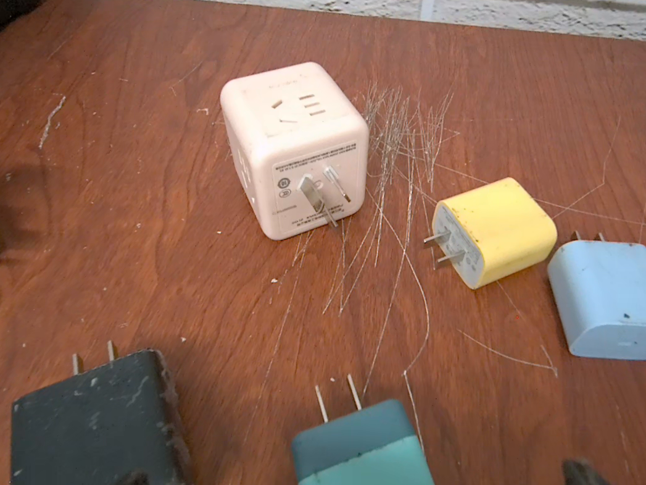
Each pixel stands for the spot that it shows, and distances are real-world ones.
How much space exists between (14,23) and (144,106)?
6.63 inches

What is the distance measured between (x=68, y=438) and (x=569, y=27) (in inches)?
18.41

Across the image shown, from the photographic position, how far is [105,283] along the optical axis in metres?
0.20

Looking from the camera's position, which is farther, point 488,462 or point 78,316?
point 78,316

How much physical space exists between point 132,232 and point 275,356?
0.10m

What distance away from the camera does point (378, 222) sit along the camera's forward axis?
0.22 meters

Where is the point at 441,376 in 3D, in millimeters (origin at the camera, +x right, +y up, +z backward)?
(49, -52, -166)

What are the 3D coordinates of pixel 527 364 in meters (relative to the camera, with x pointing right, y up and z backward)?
(0.088, -0.049, -0.167)

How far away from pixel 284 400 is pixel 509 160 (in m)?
0.19

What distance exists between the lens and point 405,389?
0.16 m

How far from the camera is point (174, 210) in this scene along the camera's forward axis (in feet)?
0.74

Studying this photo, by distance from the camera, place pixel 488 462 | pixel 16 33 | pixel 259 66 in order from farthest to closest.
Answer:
pixel 16 33
pixel 259 66
pixel 488 462

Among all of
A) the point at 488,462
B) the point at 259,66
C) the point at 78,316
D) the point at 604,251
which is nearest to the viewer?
the point at 488,462

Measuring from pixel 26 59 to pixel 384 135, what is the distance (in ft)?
0.87

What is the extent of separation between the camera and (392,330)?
0.18 meters

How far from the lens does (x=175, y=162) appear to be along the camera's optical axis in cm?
25.1

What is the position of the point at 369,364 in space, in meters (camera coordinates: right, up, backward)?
(0.020, -0.047, -0.171)

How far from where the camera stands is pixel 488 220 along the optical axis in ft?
0.60

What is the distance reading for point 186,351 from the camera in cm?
17.8

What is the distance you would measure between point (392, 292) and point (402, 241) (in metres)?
0.03

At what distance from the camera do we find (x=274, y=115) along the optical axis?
0.19 meters

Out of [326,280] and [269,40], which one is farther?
[269,40]

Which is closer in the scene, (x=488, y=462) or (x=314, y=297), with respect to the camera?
(x=488, y=462)
